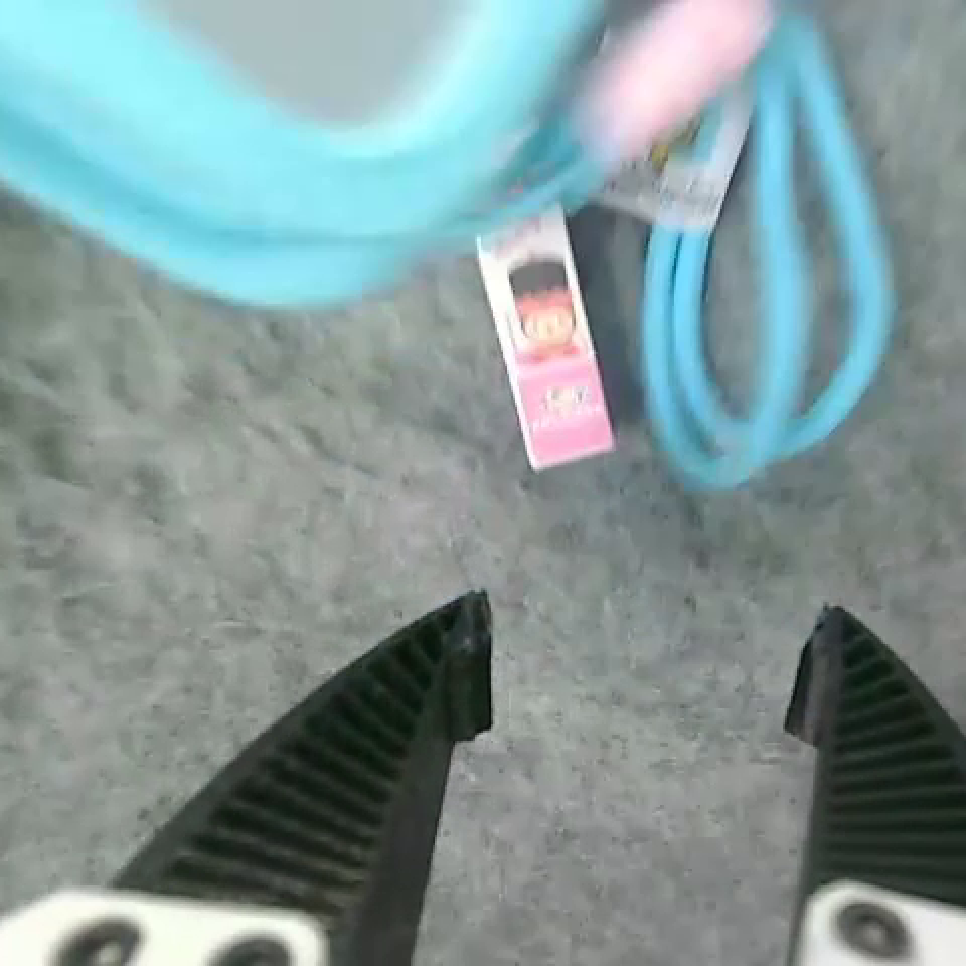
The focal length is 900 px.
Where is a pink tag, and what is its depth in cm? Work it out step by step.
Pixel: (526, 260)
Edges: (517, 225), (576, 459)
Apparent span = √((576 − 517)² + (459 − 225)²) = 241 px
Actual span ≈ 4.4 cm
Depth = focal length × actual span ÷ apparent span = 900 × 4.4 ÷ 241 = 16.4 cm
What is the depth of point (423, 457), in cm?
18.4
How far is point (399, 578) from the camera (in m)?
0.188
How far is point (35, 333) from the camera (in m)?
0.176
